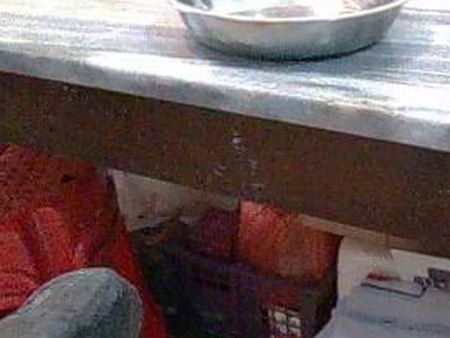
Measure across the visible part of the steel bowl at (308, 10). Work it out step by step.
Real size ≈ 13.2 cm
Opposite edges: (176, 10), (399, 10)
Apparent size = 399 - 176 = 223 px
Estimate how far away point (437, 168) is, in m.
0.374
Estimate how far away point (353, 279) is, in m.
1.012
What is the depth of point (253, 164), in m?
0.442
